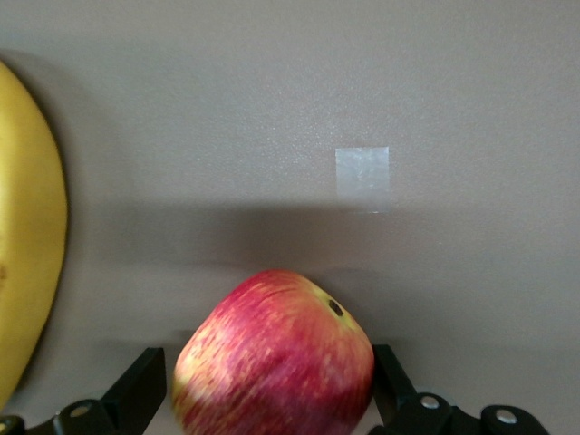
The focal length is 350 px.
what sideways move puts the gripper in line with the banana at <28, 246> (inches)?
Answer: Looks like 3.8 inches left.
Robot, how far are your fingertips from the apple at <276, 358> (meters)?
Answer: Estimated at 0.054 meters.
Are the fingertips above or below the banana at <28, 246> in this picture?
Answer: In the picture, the fingertips are below the banana at <28, 246>.
